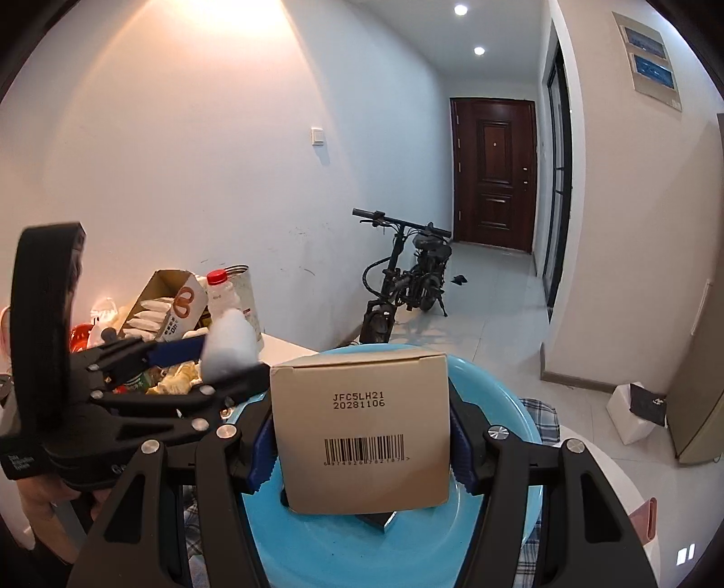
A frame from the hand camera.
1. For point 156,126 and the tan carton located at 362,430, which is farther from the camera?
point 156,126
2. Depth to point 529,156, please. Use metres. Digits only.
2.731
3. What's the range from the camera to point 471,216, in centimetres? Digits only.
353.1
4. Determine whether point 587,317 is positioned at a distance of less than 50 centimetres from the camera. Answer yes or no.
No.
